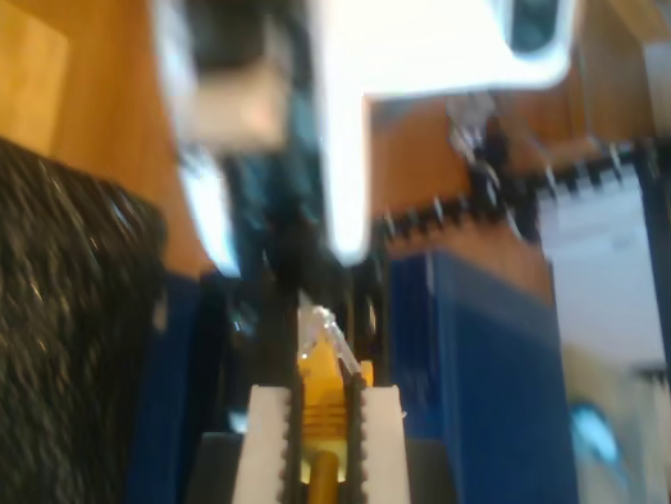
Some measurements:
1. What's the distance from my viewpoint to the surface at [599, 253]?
Roughly 2908 mm.
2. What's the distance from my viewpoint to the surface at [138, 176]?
Roughly 1701 mm.
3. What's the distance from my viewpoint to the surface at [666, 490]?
Roughly 998 mm.
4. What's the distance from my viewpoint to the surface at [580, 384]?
Roughly 814 mm.
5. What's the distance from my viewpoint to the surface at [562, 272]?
Roughly 2971 mm.
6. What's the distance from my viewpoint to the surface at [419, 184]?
Roughly 2560 mm.
